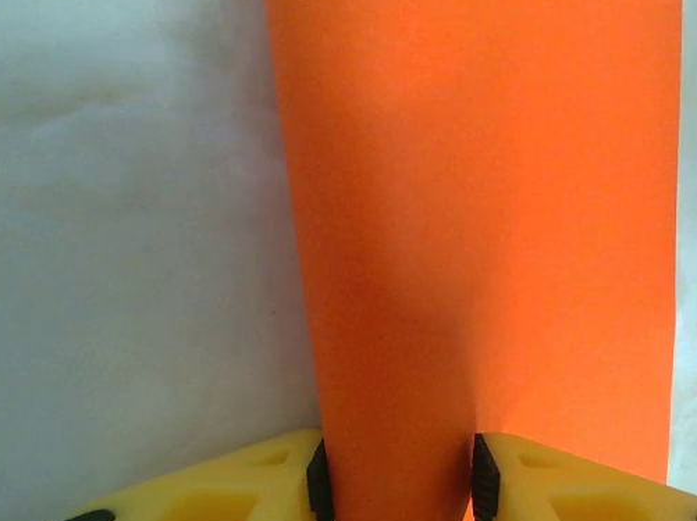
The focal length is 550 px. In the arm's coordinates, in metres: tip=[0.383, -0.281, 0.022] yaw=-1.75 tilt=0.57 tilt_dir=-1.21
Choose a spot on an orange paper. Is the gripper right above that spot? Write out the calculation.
Orange paper: pixel (479, 71)
Spot straight below the gripper: (404, 457)
Error right in the picture ≈ 0.013 m
Error up in the picture ≈ 0.064 m
Picture right, in the arm's axes = (cos(yaw), sin(yaw)) = (cos(-1.75), sin(-1.75)) = (-0.178, -0.984)
Picture up, in the arm's axes = (-sin(yaw), cos(yaw)) = (0.984, -0.178)
Move = error right * picture right + error up * picture up = 0.013 * (-0.178, -0.984) + 0.064 * (0.984, -0.178) = (0.061, -0.024) m
New position = tip + move = (0.383, -0.281) + (0.061, -0.024) = (0.444, -0.305) m
Length of the move = sqrt(0.061^2 + (-0.024)^2) = 0.066 m
Lined up (within 0.02 m)? 0.066 >= 0.02, so no
